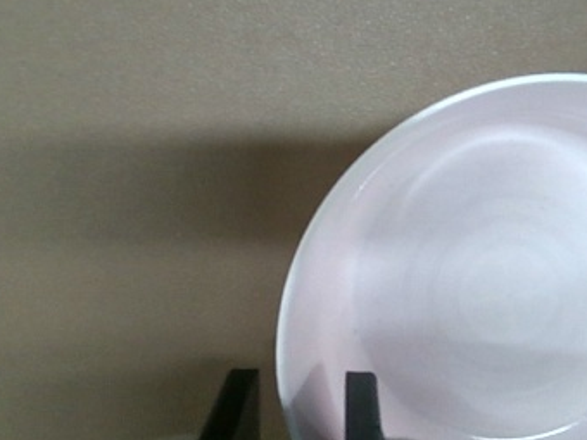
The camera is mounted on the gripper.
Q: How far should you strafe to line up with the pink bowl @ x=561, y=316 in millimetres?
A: 72 to the right
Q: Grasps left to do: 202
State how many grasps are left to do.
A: There are 202 grasps left to do.
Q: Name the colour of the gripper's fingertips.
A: Black.
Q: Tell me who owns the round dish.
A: The photo can't show who owns the dish, so I can't tell.
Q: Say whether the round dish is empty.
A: Yes, there is nothing lying in the round dish.
